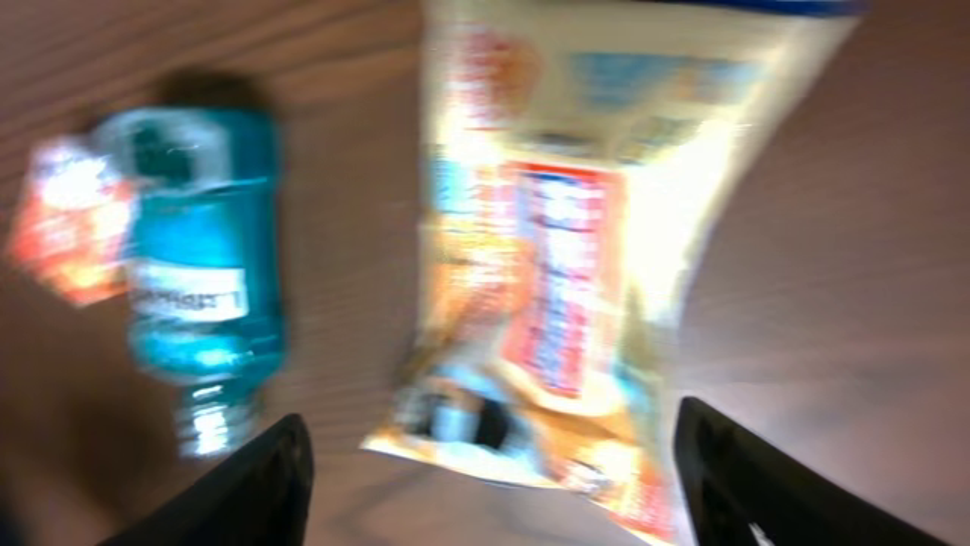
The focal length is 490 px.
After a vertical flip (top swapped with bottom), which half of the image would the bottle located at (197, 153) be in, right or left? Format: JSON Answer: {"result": "left"}
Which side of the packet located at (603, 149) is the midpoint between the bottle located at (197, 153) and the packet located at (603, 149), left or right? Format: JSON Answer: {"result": "left"}
